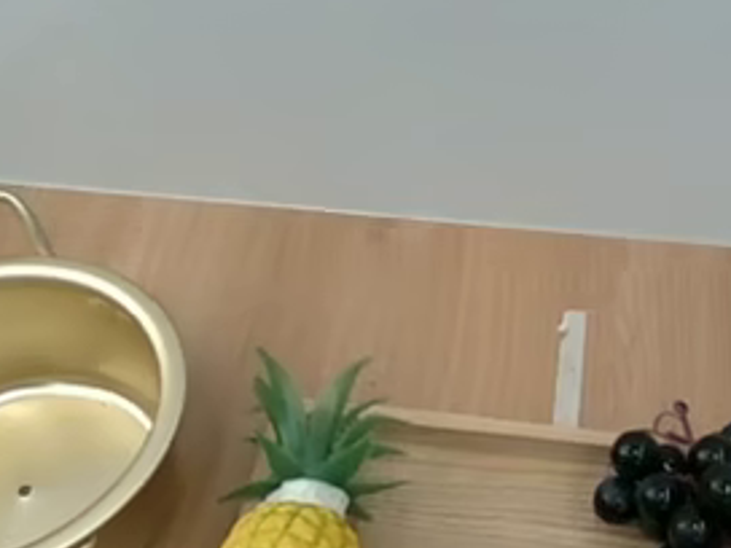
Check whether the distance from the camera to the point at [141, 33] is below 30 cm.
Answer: nope
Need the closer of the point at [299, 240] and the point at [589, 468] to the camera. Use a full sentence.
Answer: Of the two, the point at [299, 240] and the point at [589, 468], the one nearest the camera is the point at [589, 468].
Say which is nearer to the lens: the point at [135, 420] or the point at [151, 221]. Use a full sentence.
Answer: Of the point at [151, 221] and the point at [135, 420], the one nearer the lens is the point at [135, 420].
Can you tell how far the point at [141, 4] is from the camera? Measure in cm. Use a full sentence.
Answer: Judging by eye, the point at [141, 4] is 52.6 cm from the camera.
